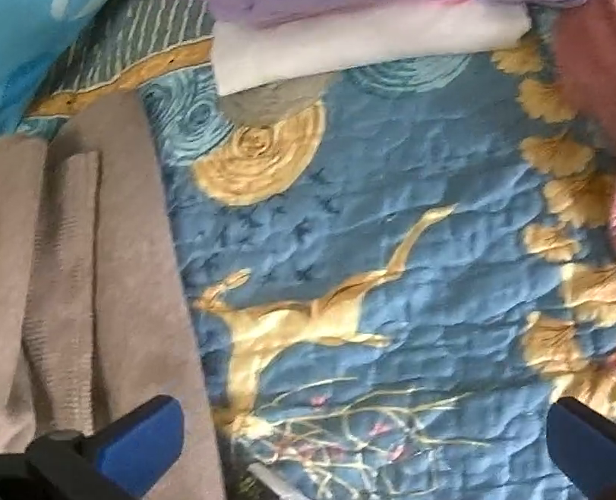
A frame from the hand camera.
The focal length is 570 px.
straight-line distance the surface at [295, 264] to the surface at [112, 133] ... 20.3 centimetres
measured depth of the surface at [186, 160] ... 42.2 centimetres
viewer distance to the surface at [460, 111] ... 36.4 centimetres
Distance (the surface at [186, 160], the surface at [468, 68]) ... 21.9 centimetres
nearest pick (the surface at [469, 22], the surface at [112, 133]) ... The surface at [469, 22]
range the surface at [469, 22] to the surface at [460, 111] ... 6.5 centimetres
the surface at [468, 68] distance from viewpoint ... 37.3 centimetres
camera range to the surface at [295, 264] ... 36.1 centimetres
